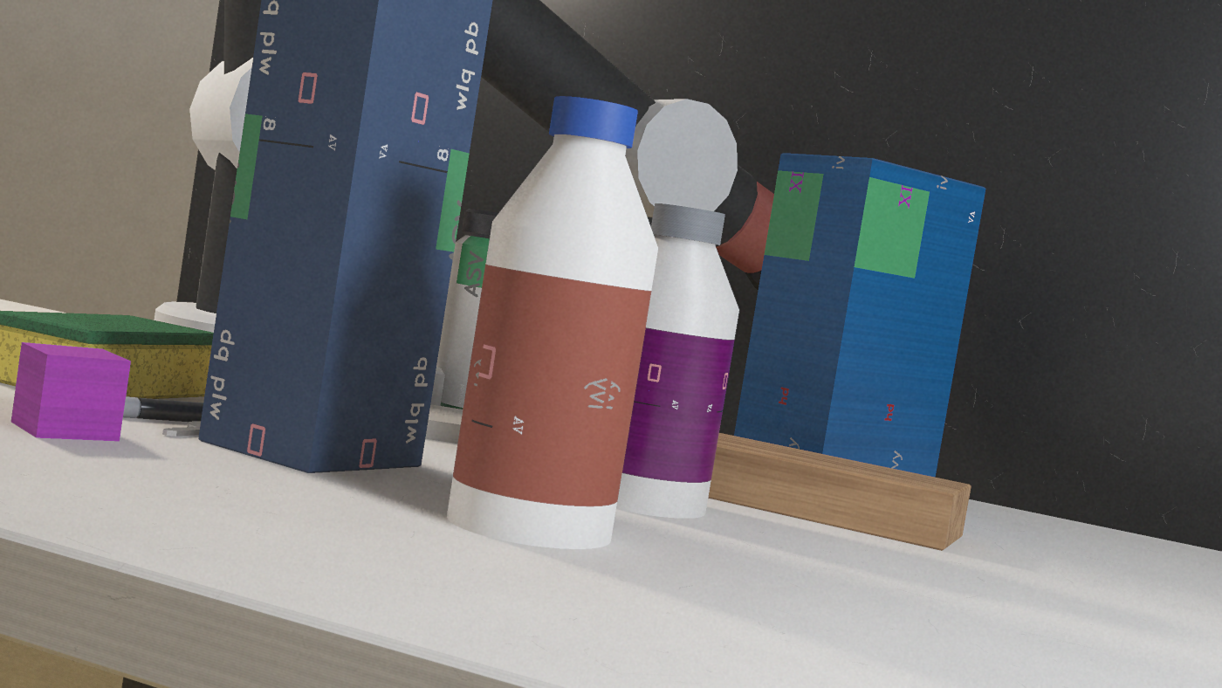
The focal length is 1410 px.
Operator: Seen from the camera, which is farther off, the spot at pixel (425, 215) or the bottle near (558, 341)?
Robot: the spot at pixel (425, 215)
Operator: Seen from the camera, which is farther off, the spot at pixel (634, 330) or the box near (860, 310)?
Robot: the box near (860, 310)
Operator: Seen from the camera, which is farther off, the block near (840, 492) or the spot at pixel (962, 288)?
Robot: the spot at pixel (962, 288)
Operator: Seen from the camera, which is farther off, the spot at pixel (590, 274) or the spot at pixel (530, 103)?
Robot: the spot at pixel (530, 103)
Operator: How far is it from the spot at pixel (962, 288) over to the bottle near (558, 341)?
Robot: 324 millimetres
Operator: For this image, determine the depth of the spot at pixel (745, 532).
Robot: 573 millimetres
Operator: Find the distance between the box near (860, 310) and the spot at pixel (634, 330).
Robot: 224 millimetres
